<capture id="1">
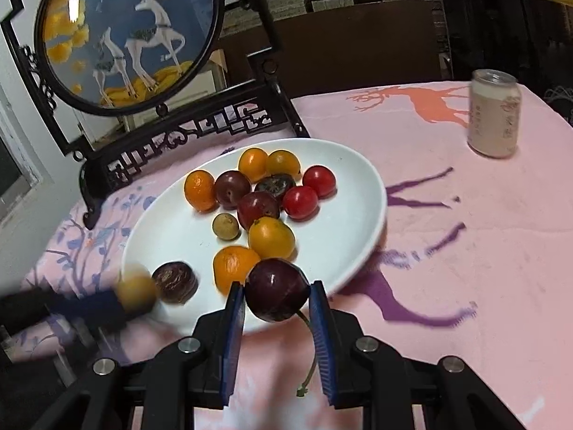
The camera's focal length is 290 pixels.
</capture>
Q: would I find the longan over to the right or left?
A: Left.
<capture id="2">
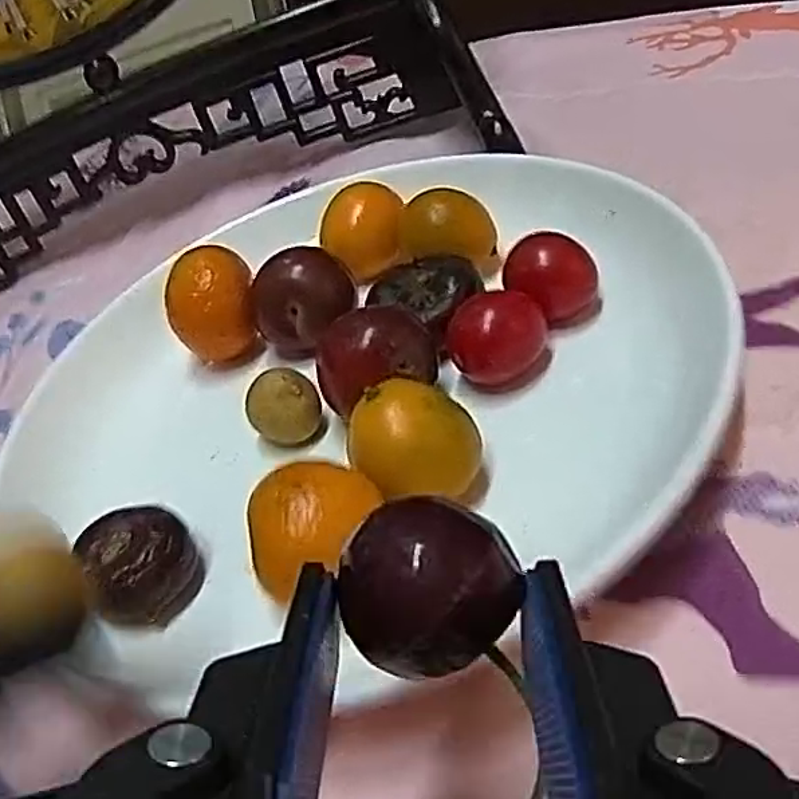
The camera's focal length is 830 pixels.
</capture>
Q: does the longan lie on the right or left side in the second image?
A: Left.
